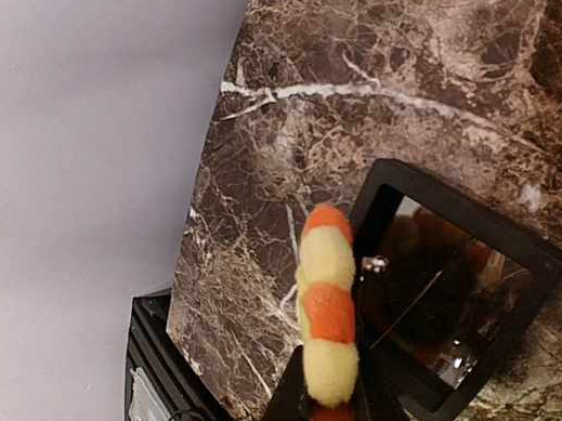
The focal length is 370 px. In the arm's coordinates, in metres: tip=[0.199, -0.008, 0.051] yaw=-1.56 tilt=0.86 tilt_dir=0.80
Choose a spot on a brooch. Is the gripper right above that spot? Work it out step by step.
Brooch: at (327, 311)
Spot straight below the gripper: (403, 323)
Error right in the image ≈ 0.015 m (as if seen from straight overhead; perspective puts the point's pixel left of the landing spot)
Error up in the image ≈ 0.021 m
Image right, in the arm's axes = (cos(yaw), sin(yaw)) = (cos(-1.56), sin(-1.56)) = (0.011, -1.000)
Image up, in the arm's axes = (-sin(yaw), cos(yaw)) = (1.000, 0.011)
Move = error right · image right + error up · image up = 0.015 · (0.011, -1.000) + 0.021 · (1.000, 0.011) = (0.021, -0.015) m
Target = tip + move = (0.199, -0.008) + (0.021, -0.015) = (0.220, -0.023) m
Length of the move = √(0.021² + (-0.015)²) = 0.026 m
Lined up (within 0.02 m)? 0.026 ≥ 0.02, so no
